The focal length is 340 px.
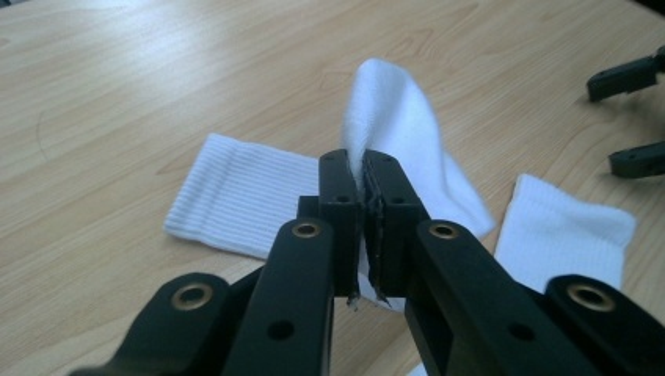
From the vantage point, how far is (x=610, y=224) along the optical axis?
0.658ft

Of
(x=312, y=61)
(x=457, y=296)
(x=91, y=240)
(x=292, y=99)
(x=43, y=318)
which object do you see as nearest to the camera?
(x=457, y=296)

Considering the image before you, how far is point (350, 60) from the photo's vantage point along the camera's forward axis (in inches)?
10.73

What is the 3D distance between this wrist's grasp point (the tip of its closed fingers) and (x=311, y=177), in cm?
10.2

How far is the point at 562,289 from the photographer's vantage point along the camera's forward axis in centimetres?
6.1

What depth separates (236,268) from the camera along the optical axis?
181 millimetres

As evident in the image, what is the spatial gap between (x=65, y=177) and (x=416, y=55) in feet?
0.866

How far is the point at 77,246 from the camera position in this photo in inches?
7.04

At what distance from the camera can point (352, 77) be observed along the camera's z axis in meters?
0.263

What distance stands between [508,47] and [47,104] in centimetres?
36.1

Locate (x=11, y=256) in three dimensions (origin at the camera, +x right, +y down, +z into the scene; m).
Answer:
(-0.164, 0.035, 0.173)

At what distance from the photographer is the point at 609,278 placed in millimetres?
194

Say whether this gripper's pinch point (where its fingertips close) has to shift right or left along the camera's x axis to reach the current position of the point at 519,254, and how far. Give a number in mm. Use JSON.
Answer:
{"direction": "right", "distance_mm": 98}

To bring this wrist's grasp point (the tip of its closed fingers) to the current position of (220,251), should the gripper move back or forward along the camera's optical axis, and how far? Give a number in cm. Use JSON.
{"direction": "forward", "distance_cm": 7.1}

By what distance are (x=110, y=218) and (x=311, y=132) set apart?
13.0cm

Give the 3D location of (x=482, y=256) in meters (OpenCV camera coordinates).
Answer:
(0.030, 0.014, 0.068)

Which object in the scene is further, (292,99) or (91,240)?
(292,99)

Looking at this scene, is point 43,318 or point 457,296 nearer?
point 457,296

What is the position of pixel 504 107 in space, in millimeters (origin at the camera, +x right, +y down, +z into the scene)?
(133, -63, 262)

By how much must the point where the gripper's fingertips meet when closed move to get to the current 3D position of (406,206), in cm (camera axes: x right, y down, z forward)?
(0.8, -0.3, -3.1)

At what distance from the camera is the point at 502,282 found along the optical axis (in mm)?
60

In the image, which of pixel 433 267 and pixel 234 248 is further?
pixel 234 248

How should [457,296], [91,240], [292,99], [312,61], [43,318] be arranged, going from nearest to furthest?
[457,296]
[43,318]
[91,240]
[292,99]
[312,61]

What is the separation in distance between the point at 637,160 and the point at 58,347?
0.336m

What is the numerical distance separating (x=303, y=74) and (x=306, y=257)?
21.7 cm

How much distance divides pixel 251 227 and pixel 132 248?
64 mm

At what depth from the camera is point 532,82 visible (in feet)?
0.919
